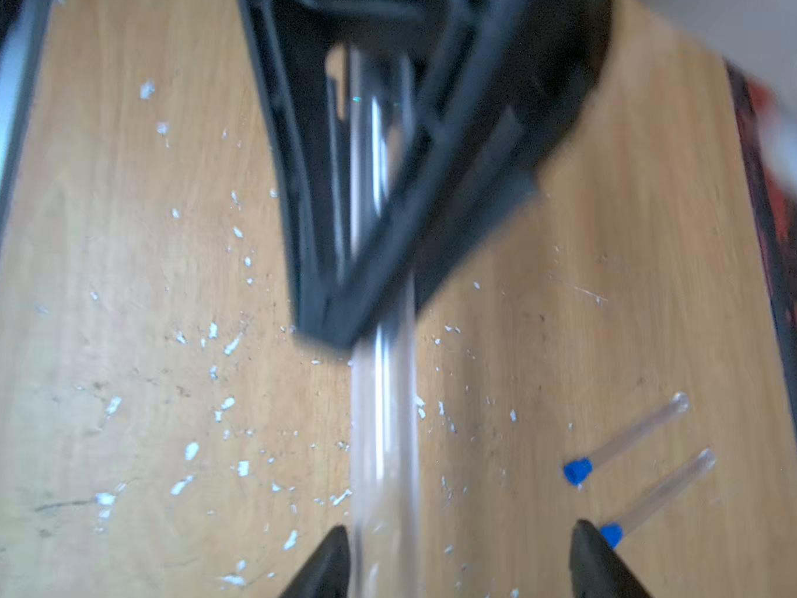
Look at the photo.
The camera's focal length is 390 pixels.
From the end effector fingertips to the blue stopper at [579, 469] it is 0.254 meters.
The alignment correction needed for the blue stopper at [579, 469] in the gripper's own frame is 0.101 meters to the right and 0.154 meters down.
